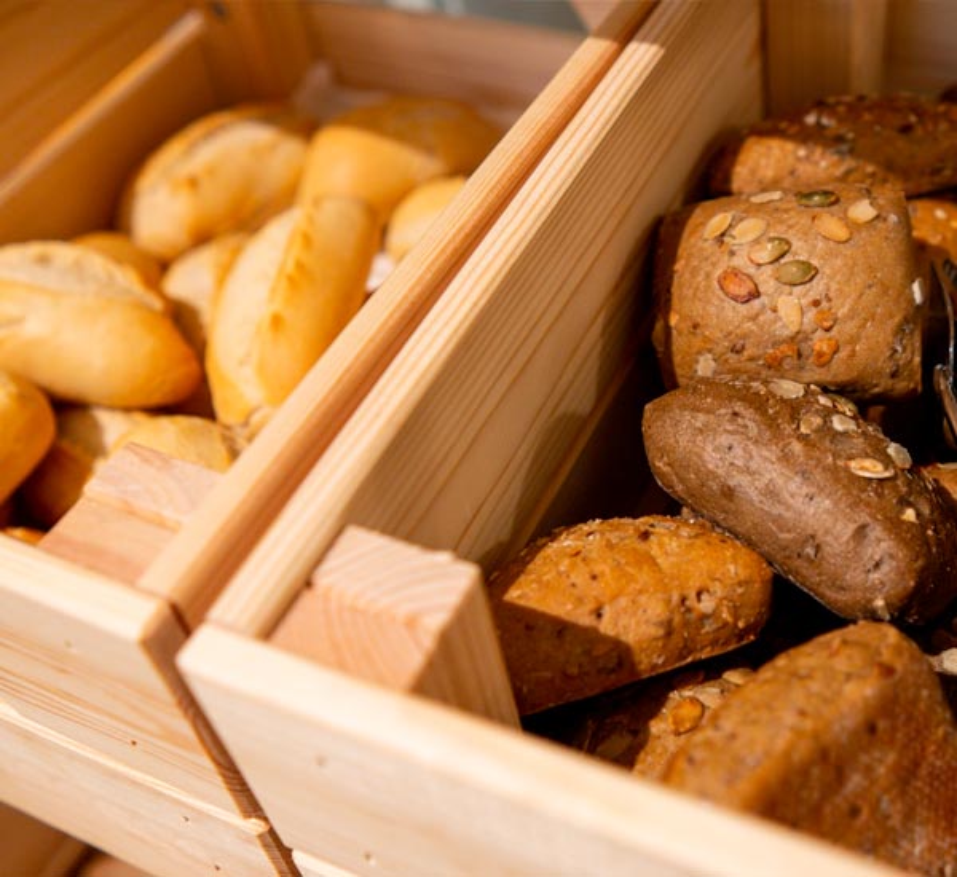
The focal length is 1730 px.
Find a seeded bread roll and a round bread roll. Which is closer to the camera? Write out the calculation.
Seeded bread roll: at (622, 605), depth ≈ 55.0 cm
Round bread roll: at (286, 305), depth ≈ 70.3 cm
Comparison: 55.0 < 70.3
Answer: seeded bread roll
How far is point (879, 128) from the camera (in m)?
0.688
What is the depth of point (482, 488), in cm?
58.1
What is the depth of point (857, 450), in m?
0.569
